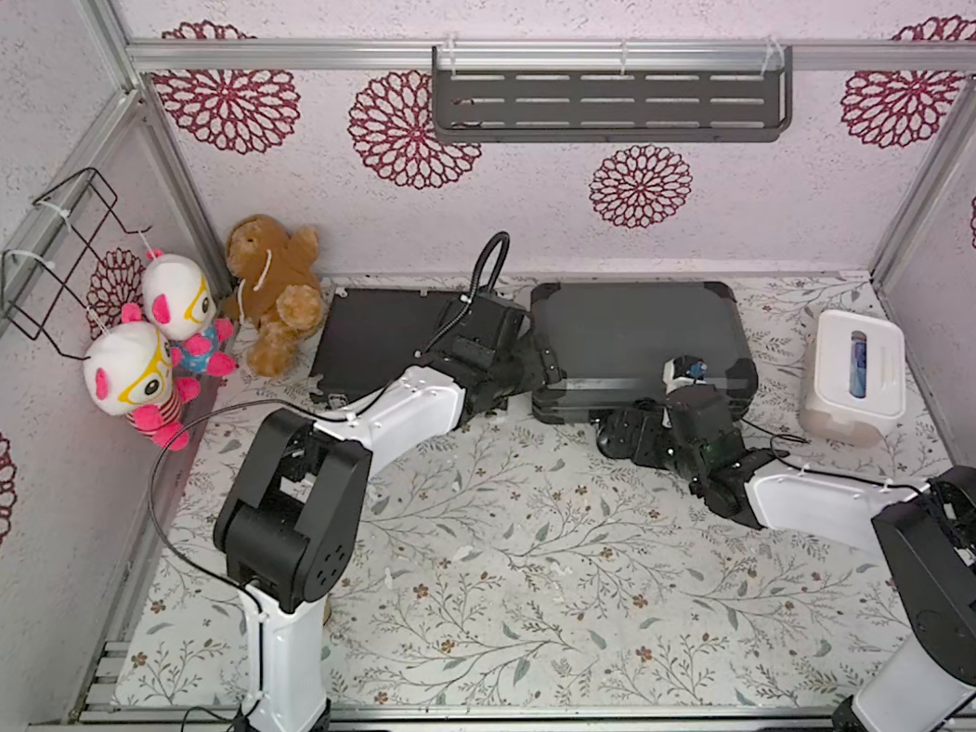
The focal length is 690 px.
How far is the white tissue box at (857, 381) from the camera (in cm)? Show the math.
Edge pixels: (846, 446), (868, 316)
Physical span ≈ 20.9 cm
Span in the image = √((868 - 846)² + (446 - 316)²) = 132 px
Distance from the camera = focal length · physical span / span in the image = 690 · 20.9 / 132 = 109.2 cm
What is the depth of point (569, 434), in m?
1.038
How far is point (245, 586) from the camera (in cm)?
55.5
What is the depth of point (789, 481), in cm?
63.8
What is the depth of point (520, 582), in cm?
89.1
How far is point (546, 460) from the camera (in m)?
1.007
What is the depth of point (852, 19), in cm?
92.7
